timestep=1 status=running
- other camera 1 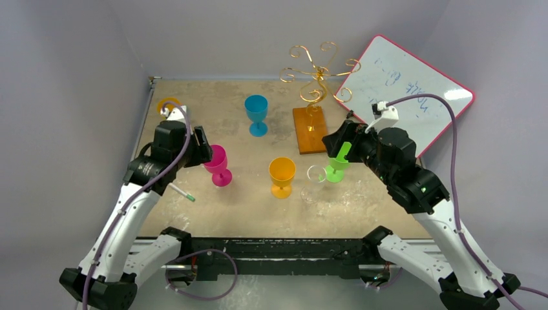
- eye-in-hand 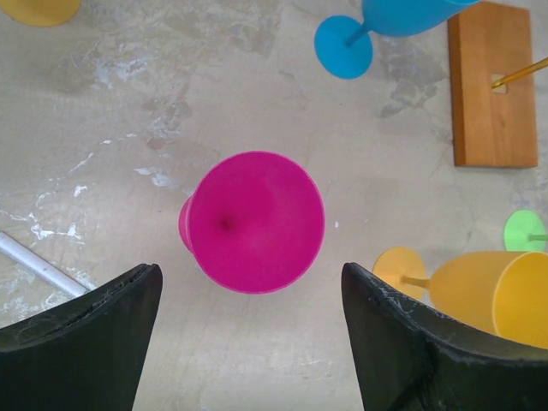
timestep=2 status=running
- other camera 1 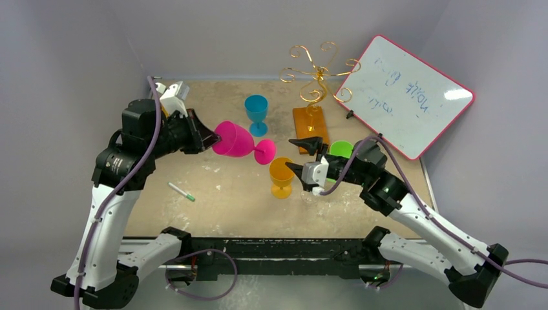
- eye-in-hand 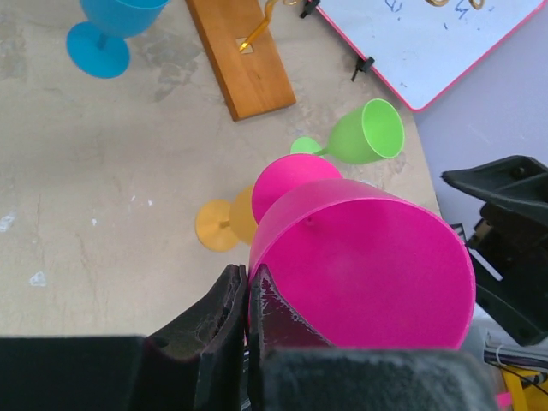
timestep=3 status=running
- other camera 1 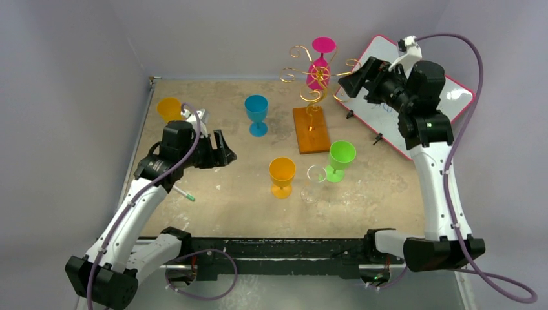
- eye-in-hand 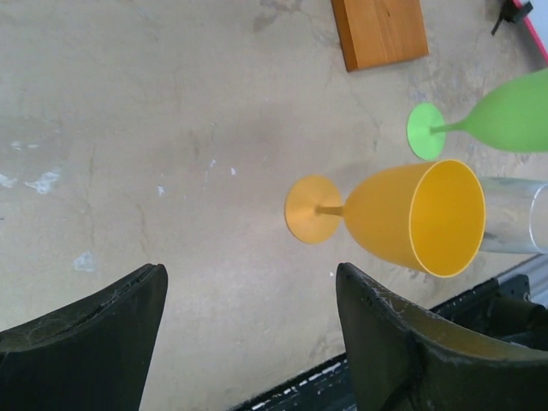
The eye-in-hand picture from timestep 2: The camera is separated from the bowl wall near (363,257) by 179 mm.
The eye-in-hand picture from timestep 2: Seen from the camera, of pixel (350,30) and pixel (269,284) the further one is pixel (350,30).
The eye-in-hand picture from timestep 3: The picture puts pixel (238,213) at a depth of 359 mm.
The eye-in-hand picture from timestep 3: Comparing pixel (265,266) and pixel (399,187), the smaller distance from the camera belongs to pixel (399,187).
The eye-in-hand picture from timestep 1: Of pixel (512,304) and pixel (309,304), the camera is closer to pixel (512,304).
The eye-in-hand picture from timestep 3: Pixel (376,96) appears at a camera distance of 443 mm.
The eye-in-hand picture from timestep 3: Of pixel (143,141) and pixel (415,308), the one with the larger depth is pixel (143,141).
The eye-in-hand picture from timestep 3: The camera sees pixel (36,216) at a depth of 277 mm.
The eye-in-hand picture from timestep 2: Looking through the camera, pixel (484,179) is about 262 mm away.
